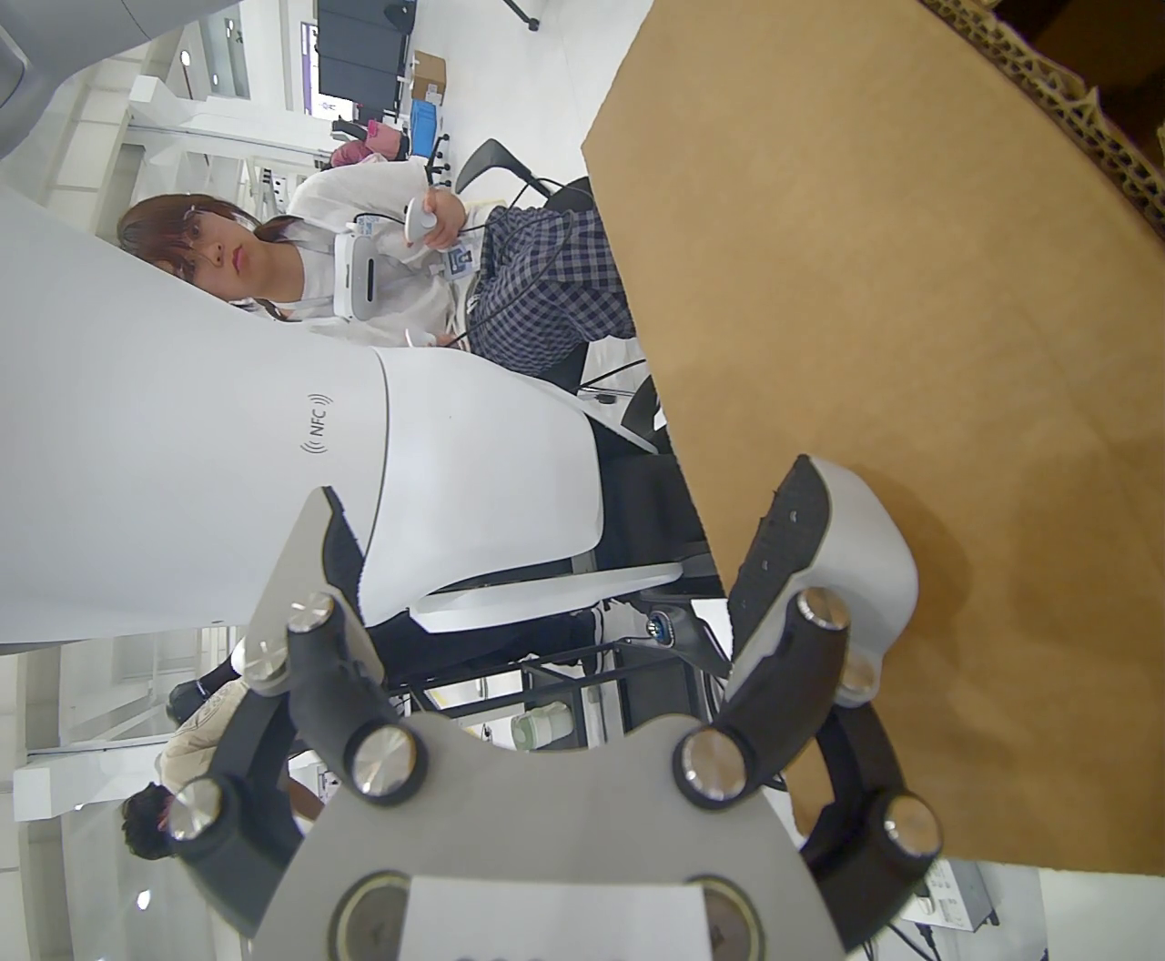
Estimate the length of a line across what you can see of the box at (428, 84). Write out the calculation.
True size ≈ 37.5 cm
Edge pixels: (427, 101), (430, 54)
Apparent size = √((430 − 427)² + (101 − 54)²) = 47 px
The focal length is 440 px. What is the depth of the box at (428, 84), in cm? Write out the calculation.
Depth = focal length × true size ÷ apparent size = 440 × 37.5 ÷ 47 = 351.1 cm
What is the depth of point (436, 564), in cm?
29.0
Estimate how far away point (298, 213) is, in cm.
77.7
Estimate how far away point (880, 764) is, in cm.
6.6
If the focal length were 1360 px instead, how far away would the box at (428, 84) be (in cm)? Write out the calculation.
Depth = focal length × true size ÷ apparent size = 1360 × 37.5 ÷ 47 = 1085.1 cm
